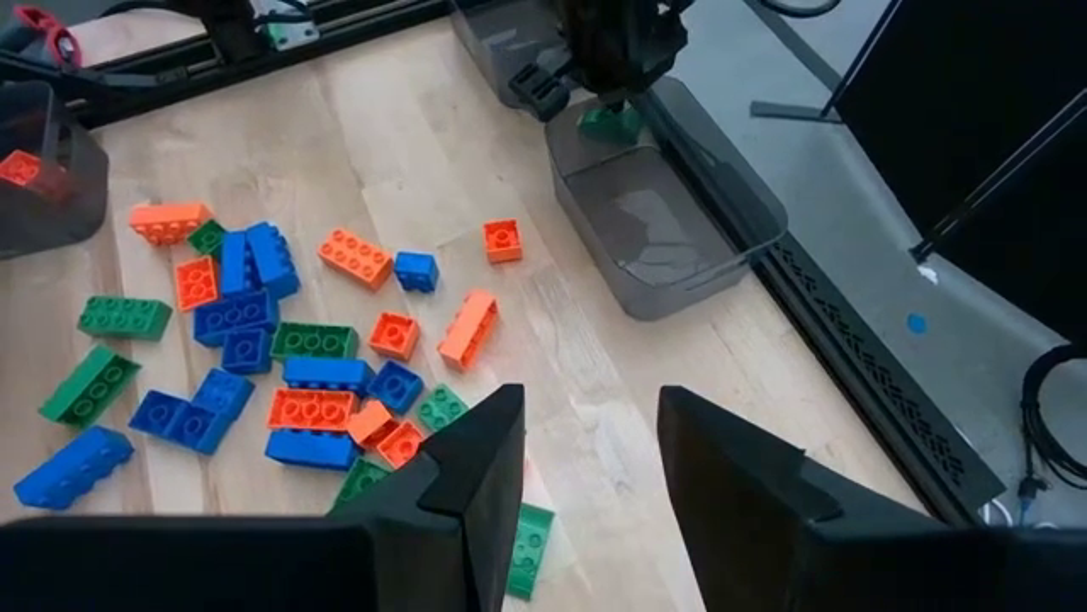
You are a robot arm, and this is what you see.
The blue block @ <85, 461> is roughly 4 cm across.
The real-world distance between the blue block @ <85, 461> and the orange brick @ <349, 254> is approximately 25 cm.
